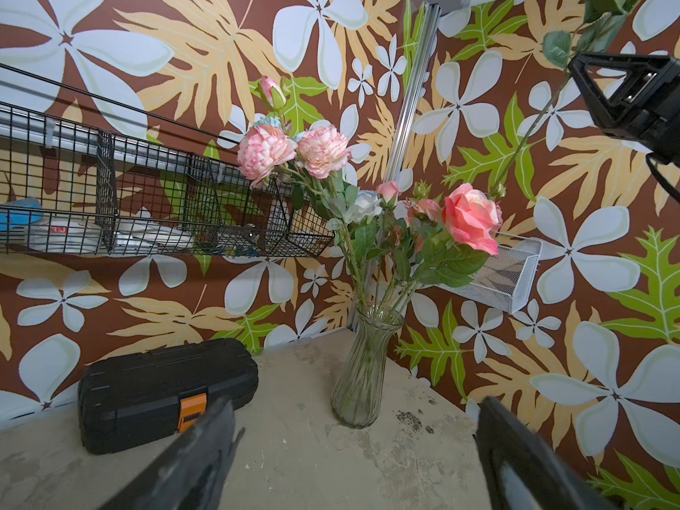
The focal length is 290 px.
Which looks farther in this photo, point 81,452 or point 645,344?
point 645,344

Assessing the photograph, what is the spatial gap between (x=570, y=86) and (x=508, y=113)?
0.409ft

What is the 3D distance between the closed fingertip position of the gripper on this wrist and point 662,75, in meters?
0.402

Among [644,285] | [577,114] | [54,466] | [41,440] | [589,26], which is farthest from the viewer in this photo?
[577,114]

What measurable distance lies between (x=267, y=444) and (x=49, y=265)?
411mm

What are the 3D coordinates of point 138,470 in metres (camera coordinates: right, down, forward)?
(-0.273, 0.275, 0.407)

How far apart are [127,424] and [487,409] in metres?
0.498

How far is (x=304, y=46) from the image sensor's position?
1.900 ft

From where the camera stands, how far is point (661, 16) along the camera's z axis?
1.594 ft

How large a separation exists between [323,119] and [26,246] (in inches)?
21.15

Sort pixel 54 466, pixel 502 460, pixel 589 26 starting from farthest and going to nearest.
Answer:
pixel 54 466
pixel 589 26
pixel 502 460

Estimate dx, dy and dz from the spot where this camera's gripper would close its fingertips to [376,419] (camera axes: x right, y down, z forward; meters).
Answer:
(0.071, 0.271, 0.498)

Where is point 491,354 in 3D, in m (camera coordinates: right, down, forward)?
(0.383, 0.235, 0.697)

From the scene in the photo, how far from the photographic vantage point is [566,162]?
58.7 centimetres

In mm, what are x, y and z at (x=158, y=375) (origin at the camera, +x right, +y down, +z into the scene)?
(-289, 181, 478)

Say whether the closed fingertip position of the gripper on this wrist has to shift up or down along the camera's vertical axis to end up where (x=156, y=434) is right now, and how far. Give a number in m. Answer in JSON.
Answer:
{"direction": "down", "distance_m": 0.199}

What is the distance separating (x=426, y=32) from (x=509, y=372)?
2.936ft

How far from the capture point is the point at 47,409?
48.3 cm

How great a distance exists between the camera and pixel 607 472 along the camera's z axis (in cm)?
54.5

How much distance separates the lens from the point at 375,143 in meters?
0.818

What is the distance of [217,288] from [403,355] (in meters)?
0.577

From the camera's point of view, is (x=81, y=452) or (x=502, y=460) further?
(x=81, y=452)

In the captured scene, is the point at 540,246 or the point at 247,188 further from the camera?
the point at 540,246

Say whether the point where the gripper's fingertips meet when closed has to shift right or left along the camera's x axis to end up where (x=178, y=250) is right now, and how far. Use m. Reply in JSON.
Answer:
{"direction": "left", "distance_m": 0.229}

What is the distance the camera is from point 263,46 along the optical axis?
0.526 m

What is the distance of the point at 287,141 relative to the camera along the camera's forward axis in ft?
1.095

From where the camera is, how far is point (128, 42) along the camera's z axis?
40.9 centimetres
